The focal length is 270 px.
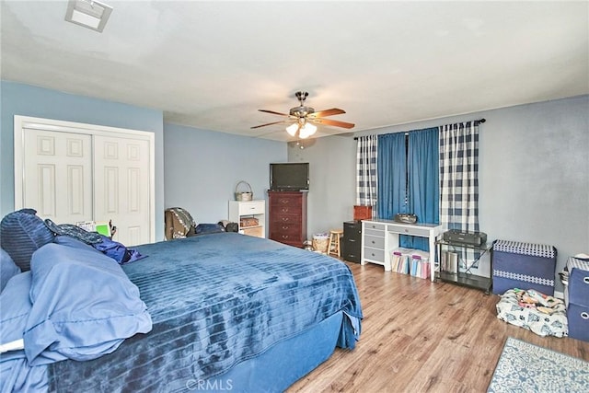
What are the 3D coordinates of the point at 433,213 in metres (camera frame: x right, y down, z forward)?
(2.27, 0.29, 4.46)

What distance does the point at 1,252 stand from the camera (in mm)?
1409

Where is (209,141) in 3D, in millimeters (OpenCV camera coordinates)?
(-1704, -1105, 5473)

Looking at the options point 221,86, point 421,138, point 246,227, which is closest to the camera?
point 221,86

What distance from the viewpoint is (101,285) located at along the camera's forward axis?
3.95 feet

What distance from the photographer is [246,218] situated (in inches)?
237

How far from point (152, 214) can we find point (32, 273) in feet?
8.81

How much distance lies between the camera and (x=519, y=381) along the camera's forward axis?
195cm

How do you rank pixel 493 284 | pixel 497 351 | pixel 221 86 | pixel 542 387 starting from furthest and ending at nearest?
pixel 493 284
pixel 221 86
pixel 497 351
pixel 542 387

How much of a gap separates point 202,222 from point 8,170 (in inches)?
115

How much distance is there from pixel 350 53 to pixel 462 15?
0.79m

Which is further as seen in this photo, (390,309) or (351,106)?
(351,106)

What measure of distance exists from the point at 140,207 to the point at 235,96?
1.99m

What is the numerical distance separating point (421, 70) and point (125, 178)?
3694 mm

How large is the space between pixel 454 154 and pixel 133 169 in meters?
4.64

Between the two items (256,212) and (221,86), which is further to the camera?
(256,212)

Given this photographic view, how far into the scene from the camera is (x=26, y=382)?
996mm

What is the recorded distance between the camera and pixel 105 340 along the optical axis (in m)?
1.12

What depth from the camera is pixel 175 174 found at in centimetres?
501

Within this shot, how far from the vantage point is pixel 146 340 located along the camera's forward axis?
4.17 feet

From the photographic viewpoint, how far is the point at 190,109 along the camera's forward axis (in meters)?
3.91

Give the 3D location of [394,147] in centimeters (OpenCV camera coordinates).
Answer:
(178, -87, 488)

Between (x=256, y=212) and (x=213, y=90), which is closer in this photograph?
(x=213, y=90)
